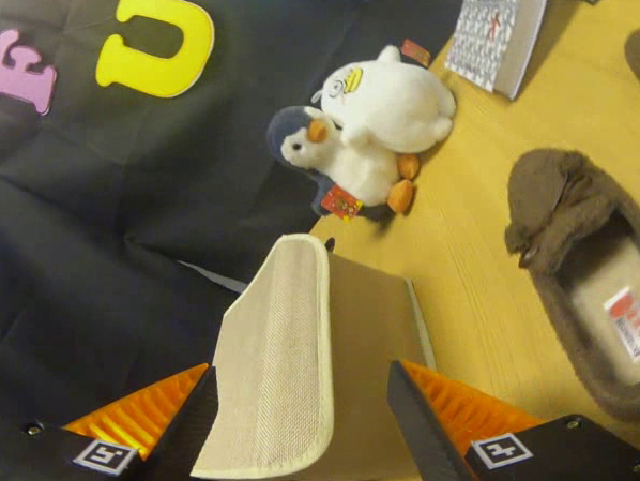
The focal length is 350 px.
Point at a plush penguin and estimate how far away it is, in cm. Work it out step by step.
Pixel: (361, 173)
Opposite edges: (266, 137), (409, 205)
Size in pixels = sqrt((409 - 266)^2 + (205 - 137)^2) = 158 px
True size ≈ 22.6 cm
Depth = focal length * true size / size in pixels = 350 * 22.6 / 158 = 50.1 cm
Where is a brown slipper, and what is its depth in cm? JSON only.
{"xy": [604, 264], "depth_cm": 17.6}
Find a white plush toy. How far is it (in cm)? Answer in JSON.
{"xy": [384, 98], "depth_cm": 42.1}
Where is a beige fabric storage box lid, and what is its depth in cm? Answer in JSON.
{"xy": [347, 339], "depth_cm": 27.5}
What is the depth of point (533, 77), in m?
0.293
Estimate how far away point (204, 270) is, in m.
1.130
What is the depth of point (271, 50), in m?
0.688
